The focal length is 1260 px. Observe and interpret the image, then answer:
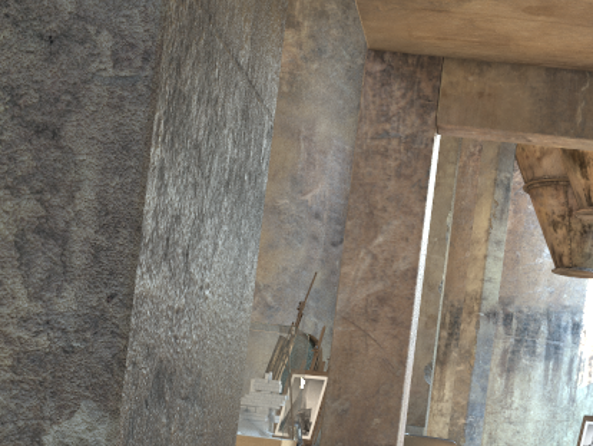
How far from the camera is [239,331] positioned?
3.26 metres

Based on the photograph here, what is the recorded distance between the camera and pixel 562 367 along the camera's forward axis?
22960 mm

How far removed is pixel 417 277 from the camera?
32.7 feet

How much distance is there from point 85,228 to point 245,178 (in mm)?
893

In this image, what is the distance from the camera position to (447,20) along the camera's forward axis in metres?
9.39

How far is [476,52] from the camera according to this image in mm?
9994

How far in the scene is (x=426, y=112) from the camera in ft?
33.4

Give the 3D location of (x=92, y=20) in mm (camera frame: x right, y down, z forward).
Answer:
(-361, -351, 2391)

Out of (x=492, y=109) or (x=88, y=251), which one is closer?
(x=88, y=251)

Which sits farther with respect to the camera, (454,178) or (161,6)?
(454,178)

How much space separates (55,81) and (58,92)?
0.9 inches

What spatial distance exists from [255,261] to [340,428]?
6.63 metres

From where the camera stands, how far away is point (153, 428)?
8.22 ft

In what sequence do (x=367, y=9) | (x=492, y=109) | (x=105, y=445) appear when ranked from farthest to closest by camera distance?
1. (x=492, y=109)
2. (x=367, y=9)
3. (x=105, y=445)

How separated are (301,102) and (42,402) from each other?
73.8ft

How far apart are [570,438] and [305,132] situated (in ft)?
25.0

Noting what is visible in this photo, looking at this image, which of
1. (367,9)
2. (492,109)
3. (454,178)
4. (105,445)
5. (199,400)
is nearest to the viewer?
(105,445)

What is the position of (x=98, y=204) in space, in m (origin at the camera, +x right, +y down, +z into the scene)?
(-0.35, -0.03, 2.33)

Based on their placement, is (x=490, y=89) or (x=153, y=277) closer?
(x=153, y=277)

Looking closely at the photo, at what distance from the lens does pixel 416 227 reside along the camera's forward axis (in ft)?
32.9

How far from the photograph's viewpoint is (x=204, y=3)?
8.67 feet

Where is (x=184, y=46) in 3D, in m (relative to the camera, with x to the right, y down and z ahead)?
(-0.21, -0.33, 2.52)

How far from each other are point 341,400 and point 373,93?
243 cm
